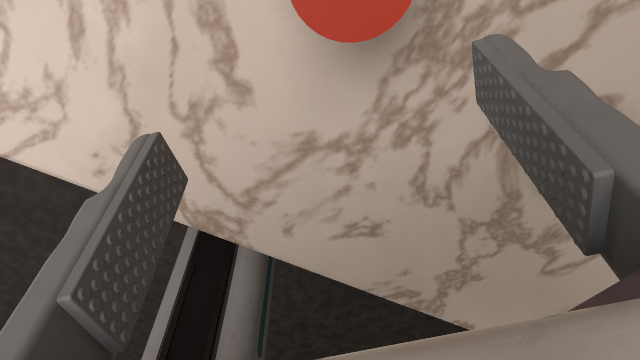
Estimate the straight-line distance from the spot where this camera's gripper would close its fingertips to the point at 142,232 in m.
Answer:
0.07

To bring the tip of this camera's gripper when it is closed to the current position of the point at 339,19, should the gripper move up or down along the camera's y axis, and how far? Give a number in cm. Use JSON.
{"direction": "up", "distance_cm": 8.1}

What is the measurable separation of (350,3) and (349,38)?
0.02m

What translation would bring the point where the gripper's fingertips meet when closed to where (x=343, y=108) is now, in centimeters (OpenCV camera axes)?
(2.4, -4.7, 26.5)

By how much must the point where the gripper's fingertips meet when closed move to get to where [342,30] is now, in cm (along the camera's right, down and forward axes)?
(1.6, -7.5, 13.2)

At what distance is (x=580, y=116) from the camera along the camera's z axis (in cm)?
8.7

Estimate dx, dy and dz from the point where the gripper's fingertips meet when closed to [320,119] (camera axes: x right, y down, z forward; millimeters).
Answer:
(2, -38, 272)

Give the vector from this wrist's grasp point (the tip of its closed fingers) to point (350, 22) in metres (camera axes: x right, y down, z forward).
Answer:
(0.021, -0.079, 0.129)

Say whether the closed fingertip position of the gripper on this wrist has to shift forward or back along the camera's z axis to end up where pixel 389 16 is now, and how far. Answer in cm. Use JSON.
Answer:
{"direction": "forward", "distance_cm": 12.7}

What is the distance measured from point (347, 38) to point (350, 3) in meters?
0.02

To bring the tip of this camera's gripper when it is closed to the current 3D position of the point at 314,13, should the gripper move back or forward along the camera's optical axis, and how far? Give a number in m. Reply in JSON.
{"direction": "forward", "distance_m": 0.126}

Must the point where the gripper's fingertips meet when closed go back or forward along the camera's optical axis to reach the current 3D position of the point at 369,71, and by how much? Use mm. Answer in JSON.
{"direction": "forward", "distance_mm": 243}

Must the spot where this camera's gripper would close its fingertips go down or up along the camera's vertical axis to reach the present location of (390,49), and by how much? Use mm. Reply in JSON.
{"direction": "up", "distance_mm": 93}

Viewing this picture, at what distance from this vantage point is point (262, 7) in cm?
35.4

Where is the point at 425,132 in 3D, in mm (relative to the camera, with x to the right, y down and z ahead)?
(105, -47, 426)

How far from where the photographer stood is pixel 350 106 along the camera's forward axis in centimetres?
40.8

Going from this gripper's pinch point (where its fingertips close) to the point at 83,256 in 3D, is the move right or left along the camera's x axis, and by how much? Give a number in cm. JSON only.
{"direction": "left", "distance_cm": 5.4}

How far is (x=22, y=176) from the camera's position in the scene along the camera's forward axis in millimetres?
1579

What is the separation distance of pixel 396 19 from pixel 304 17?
0.06 meters

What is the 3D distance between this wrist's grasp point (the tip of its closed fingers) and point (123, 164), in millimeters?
63
